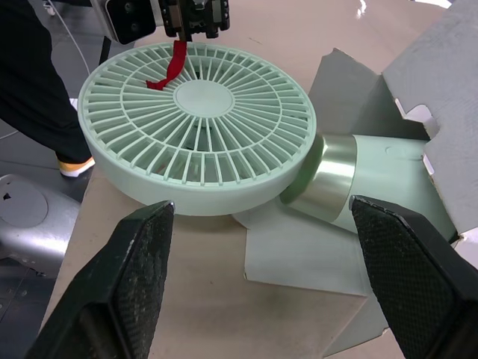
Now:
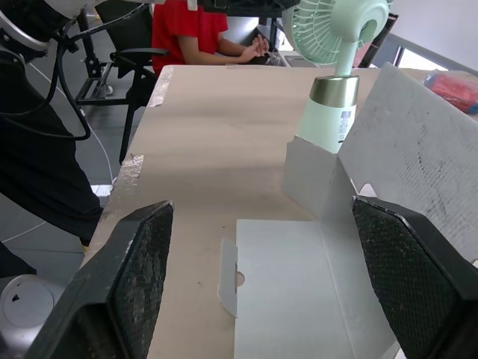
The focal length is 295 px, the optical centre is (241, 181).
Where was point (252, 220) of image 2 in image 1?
hidden
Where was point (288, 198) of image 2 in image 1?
hidden
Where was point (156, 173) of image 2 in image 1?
hidden
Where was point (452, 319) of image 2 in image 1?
on the gripper
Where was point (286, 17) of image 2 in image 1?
out of view
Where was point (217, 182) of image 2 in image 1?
hidden
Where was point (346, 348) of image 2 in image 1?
hidden
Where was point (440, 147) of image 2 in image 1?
out of view
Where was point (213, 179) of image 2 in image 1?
hidden
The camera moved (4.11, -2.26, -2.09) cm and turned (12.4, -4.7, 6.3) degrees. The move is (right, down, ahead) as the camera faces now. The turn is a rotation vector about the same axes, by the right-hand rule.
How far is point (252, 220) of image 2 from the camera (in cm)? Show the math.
Match in image 1: hidden, so can't triangulate
Depth: about 30.0 cm
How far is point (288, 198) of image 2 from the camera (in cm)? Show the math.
Match in image 1: hidden, so can't triangulate
Depth: about 33.0 cm
